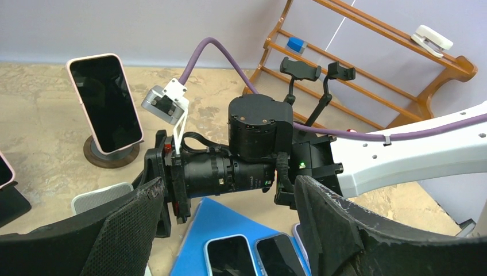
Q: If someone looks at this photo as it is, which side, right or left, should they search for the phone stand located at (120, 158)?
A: left
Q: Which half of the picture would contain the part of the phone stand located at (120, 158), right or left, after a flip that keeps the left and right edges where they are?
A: left
